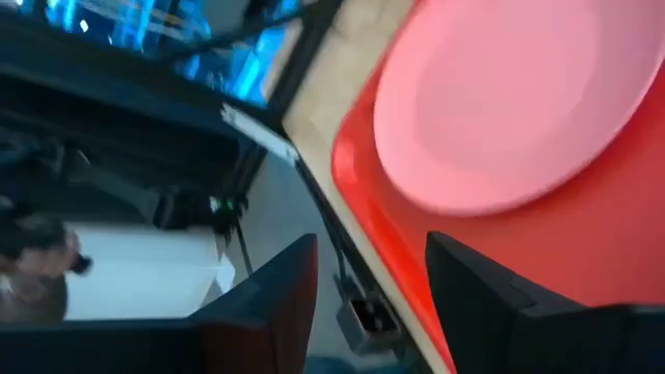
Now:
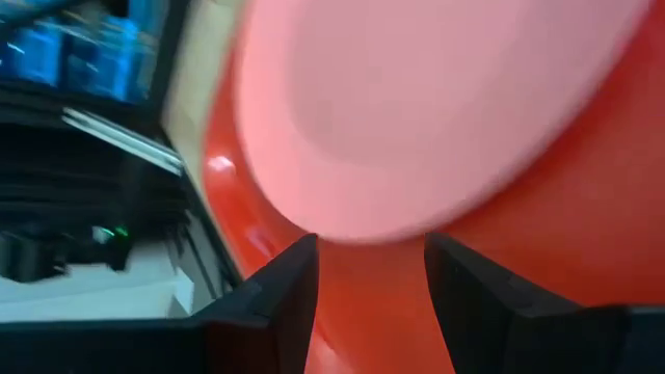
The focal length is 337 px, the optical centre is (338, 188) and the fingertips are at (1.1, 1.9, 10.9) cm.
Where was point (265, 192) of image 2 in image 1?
[389, 174]
